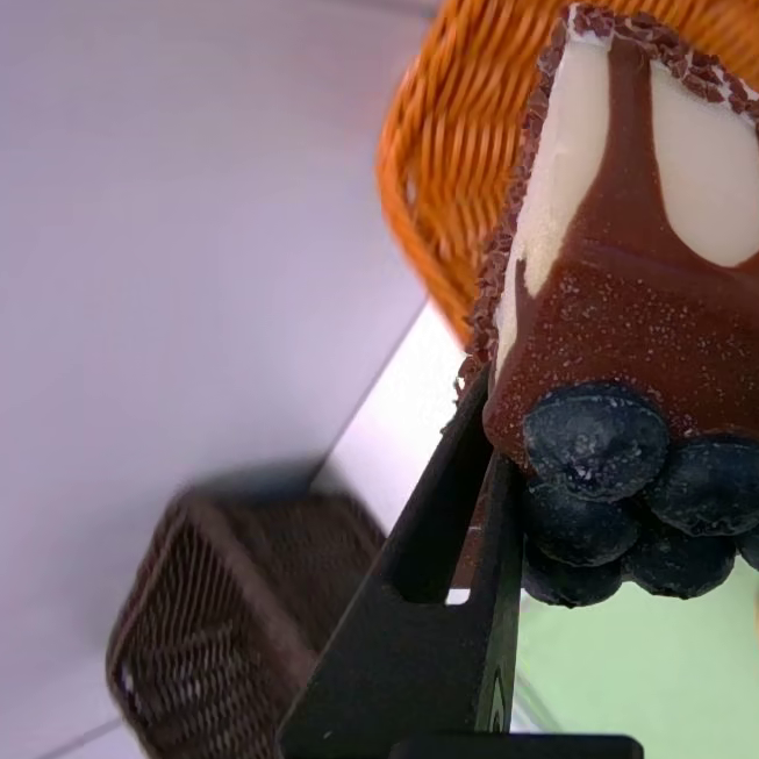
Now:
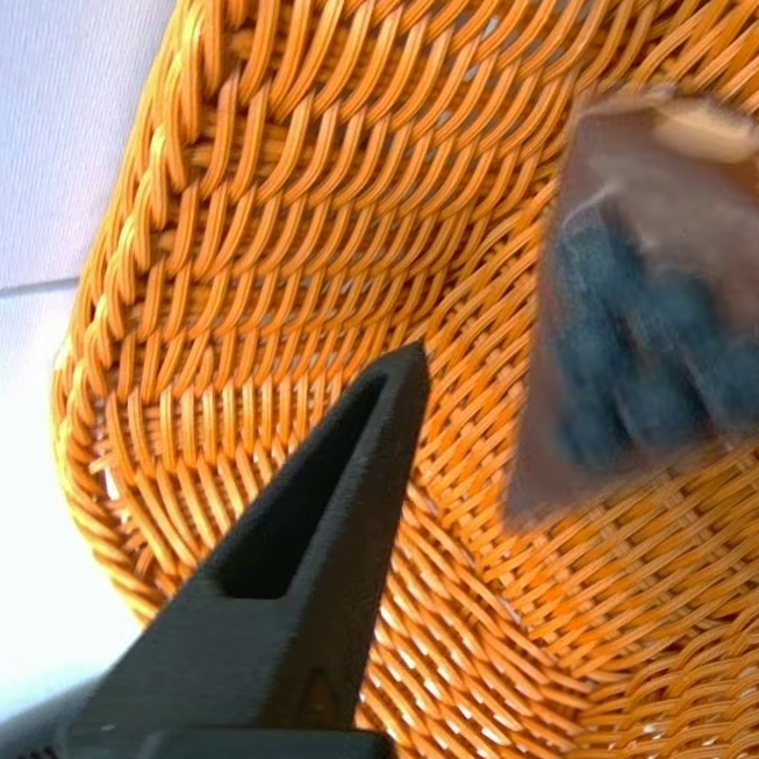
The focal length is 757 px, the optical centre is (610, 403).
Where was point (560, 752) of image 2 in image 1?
hidden
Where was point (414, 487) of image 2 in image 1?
hidden
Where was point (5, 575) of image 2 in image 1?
[295, 293]
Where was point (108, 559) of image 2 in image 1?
[407, 239]
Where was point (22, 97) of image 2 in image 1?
out of view
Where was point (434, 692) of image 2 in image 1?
hidden
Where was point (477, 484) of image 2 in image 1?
hidden
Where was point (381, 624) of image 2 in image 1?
hidden
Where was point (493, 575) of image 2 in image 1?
hidden
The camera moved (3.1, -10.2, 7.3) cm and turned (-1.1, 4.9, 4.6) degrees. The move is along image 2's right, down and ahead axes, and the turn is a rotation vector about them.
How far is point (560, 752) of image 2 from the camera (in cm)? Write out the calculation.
Match in image 1: hidden, so can't triangulate
Estimated depth ~ 21.9 cm
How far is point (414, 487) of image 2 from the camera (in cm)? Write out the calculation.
Match in image 1: hidden, so can't triangulate
Estimated depth ~ 24.4 cm
